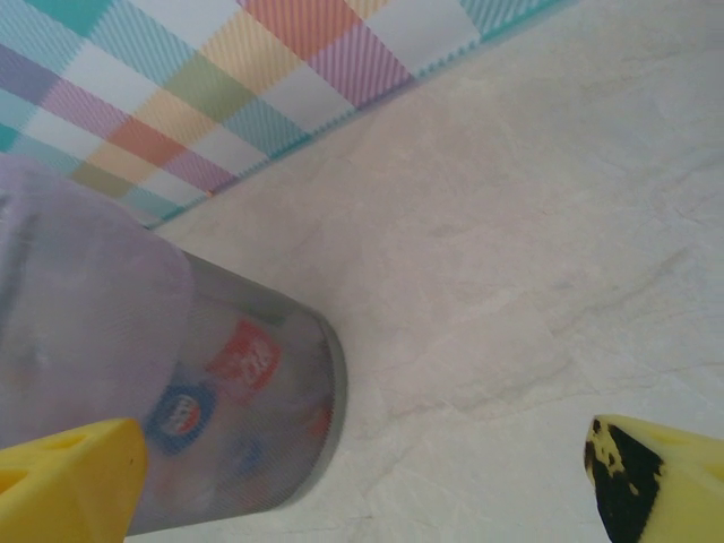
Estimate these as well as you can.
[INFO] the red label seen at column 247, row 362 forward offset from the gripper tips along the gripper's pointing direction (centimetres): 20
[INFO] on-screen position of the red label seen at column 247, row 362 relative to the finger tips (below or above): above
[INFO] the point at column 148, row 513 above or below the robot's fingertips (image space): below
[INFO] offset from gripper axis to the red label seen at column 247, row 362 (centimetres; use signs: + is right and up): [-8, -13]
